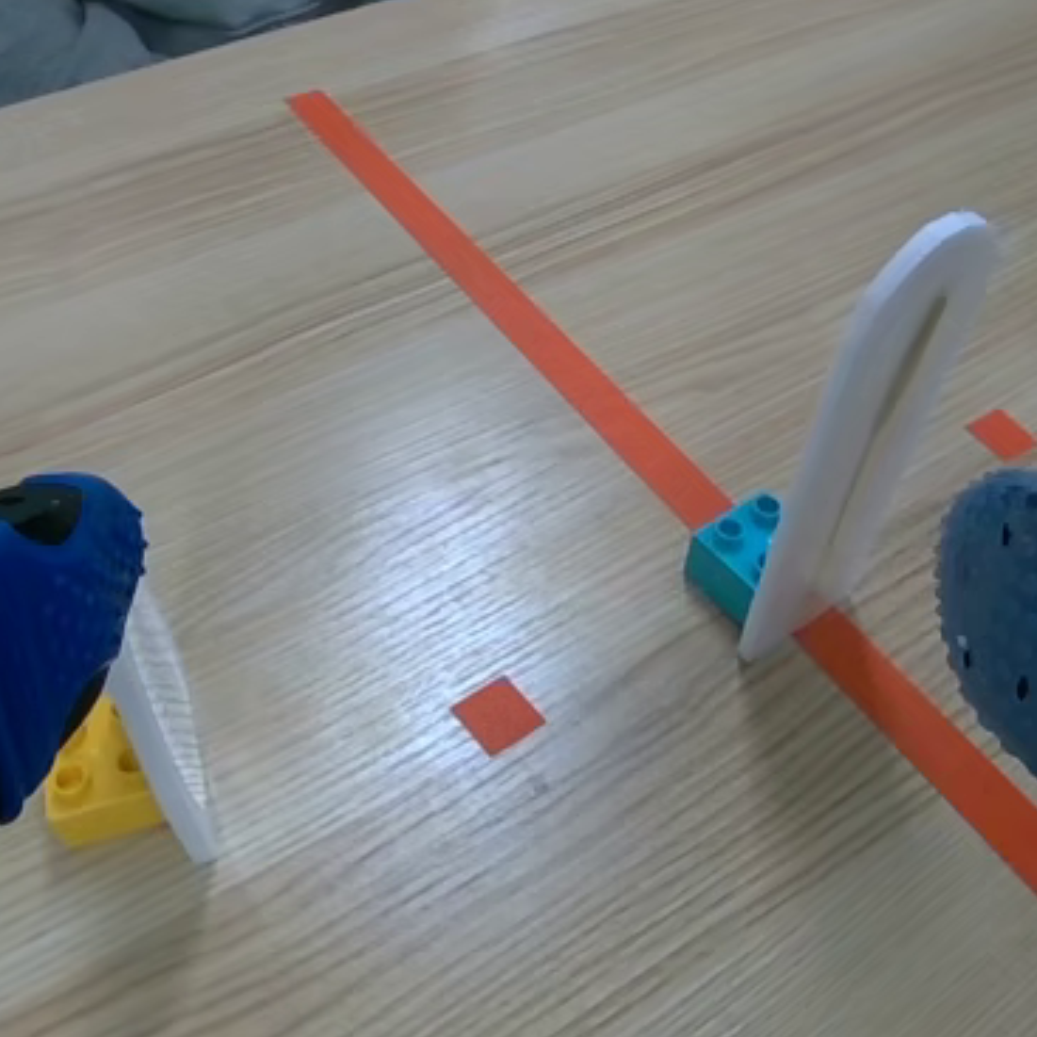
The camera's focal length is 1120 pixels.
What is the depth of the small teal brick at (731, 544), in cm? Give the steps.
True span ≈ 3.5 cm
Edges: (709, 600), (750, 498)
Span in the image = √((750 - 709)² + (600 - 498)²) = 110 px
Depth = focal length × true span / span in the image = 1120 × 3.5 / 110 = 35.6 cm
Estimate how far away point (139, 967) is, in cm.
27.4
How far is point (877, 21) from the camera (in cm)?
58.9
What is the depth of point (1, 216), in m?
0.467
